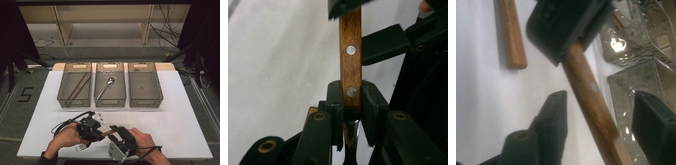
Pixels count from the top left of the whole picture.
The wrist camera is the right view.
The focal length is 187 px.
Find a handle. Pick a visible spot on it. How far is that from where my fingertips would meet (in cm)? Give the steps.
Where the fingertips would meet: pixel (597, 103), depth ≈ 11.2 cm
Handle: pixel (595, 118), depth ≈ 9.3 cm
Ahead = object depth − fingertip depth = 9.3 − 11.2 = -1.9 cm
Right of the fingertips ≈ -0.3 cm
Down from the fingertips ≈ 0.6 cm
Distance = √(ahead² + right² + down²) = √((-1.9)² + (-0.3)² + 0.6²) = 2.0 cm
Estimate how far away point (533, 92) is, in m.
0.175
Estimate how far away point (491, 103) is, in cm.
14.2
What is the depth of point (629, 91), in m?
0.265
